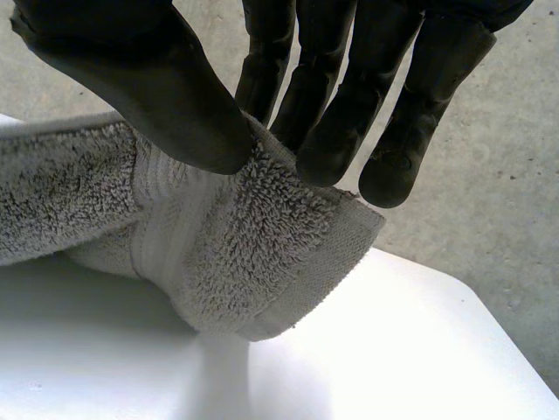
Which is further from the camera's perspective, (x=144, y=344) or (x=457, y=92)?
(x=457, y=92)

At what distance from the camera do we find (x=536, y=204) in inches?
23.89

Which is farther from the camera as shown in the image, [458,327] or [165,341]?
[458,327]

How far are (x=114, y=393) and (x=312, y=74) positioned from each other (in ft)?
0.720

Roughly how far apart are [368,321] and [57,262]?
0.327 metres

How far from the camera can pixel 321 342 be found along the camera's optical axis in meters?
0.329

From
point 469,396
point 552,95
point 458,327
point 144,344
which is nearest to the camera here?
point 144,344

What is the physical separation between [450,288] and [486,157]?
23.9 centimetres

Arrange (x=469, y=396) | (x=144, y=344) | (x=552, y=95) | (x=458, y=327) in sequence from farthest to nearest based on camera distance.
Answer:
(x=552, y=95) > (x=458, y=327) > (x=469, y=396) > (x=144, y=344)

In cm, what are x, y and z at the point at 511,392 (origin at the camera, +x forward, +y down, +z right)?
(36.0, 19.6, 24.8)

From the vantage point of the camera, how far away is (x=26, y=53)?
722mm

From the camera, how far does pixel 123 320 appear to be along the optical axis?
276 mm

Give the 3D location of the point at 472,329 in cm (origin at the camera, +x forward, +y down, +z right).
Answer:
(46.7, 16.7, 26.9)

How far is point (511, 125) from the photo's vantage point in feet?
1.924

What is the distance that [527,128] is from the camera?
0.583 metres

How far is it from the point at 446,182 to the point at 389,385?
438 millimetres

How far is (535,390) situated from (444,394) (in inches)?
5.97

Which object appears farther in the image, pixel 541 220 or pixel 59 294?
pixel 541 220

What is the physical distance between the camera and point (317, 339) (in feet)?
1.092

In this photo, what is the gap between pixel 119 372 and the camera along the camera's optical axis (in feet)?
0.756

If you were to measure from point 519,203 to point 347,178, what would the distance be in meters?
0.308

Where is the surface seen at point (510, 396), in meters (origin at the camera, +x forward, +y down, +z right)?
(0.353, 0.196, 0.242)

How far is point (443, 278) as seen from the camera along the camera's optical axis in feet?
2.065
